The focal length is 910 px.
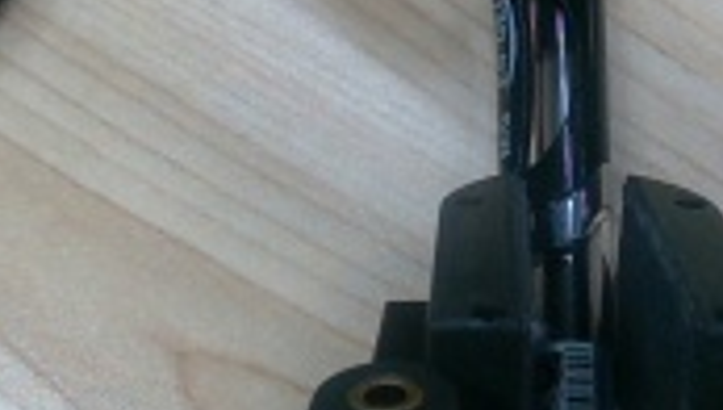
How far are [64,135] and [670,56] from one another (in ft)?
0.27

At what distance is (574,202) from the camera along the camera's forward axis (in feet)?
0.30

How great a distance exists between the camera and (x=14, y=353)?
0.383 feet

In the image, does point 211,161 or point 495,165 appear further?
point 211,161

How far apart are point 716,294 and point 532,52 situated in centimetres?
3.6

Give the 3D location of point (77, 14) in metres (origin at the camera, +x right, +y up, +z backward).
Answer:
(-0.040, 0.027, -0.135)

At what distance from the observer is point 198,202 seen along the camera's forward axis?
4.80 inches

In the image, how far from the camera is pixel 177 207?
0.400 ft

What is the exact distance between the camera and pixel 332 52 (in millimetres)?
128

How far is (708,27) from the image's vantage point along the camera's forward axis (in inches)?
4.88

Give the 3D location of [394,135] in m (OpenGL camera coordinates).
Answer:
(0.005, 0.009, -0.123)

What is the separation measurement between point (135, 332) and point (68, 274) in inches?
0.47

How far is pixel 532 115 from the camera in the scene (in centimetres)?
9.6

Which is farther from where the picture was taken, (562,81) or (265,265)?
(265,265)

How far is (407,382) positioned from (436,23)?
6.8 centimetres

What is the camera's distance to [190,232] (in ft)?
0.40

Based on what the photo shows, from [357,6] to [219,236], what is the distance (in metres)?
0.04

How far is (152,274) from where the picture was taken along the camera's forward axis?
11.9 centimetres

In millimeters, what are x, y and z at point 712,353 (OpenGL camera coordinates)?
(28, -12, -70)

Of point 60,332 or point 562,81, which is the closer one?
point 562,81
